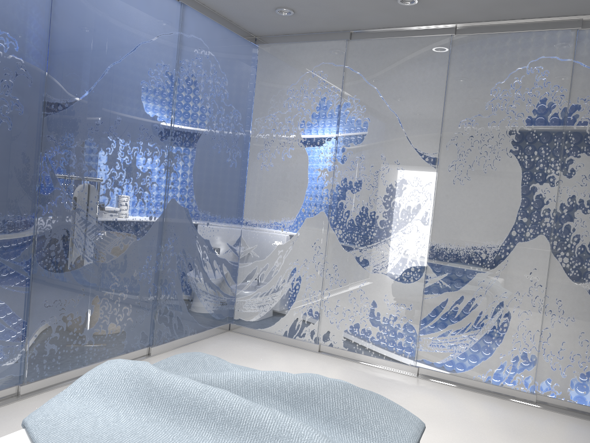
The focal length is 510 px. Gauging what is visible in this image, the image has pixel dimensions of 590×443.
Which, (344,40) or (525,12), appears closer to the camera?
(525,12)

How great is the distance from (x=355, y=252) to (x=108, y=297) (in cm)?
197

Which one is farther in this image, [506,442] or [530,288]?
[530,288]

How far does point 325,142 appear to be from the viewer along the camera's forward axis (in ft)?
14.4

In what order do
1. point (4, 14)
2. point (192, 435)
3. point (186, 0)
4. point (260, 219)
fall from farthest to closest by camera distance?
1. point (260, 219)
2. point (186, 0)
3. point (4, 14)
4. point (192, 435)

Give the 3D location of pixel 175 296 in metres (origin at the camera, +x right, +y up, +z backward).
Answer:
(-0.96, -0.60, -4.09)

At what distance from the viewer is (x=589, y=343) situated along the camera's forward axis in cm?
355

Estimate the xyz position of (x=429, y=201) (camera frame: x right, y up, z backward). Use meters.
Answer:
(1.06, 0.16, -4.01)

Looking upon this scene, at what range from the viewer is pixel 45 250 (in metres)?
3.03

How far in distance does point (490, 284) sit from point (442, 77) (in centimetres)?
162

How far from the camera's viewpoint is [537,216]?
3.68m

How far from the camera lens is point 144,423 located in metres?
1.85

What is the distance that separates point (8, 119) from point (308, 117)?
240 cm

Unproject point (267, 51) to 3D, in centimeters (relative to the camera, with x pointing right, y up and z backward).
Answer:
(-25, 155, -465)

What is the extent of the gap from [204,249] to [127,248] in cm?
87

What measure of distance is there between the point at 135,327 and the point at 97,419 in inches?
77.6

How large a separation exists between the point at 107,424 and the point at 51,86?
202 cm

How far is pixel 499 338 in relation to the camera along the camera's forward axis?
380cm

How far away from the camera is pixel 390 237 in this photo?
4148mm

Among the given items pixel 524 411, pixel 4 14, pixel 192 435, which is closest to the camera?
pixel 192 435

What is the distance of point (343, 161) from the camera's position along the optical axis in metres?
4.34

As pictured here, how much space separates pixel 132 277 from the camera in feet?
12.1

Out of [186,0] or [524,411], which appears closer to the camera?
[524,411]
